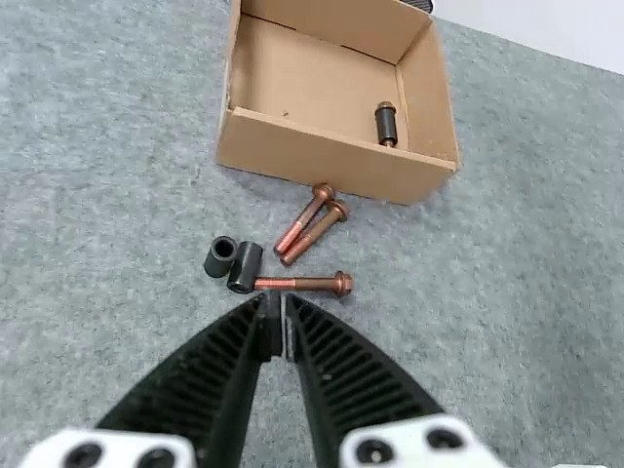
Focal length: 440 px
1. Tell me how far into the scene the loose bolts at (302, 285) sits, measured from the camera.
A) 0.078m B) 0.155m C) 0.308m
C)
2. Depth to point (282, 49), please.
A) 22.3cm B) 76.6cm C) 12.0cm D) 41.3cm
D)
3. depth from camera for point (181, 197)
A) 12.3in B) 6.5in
A)
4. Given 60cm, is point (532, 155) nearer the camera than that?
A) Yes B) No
A)
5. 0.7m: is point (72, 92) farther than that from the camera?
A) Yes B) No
B)
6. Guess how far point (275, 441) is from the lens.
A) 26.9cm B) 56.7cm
A)
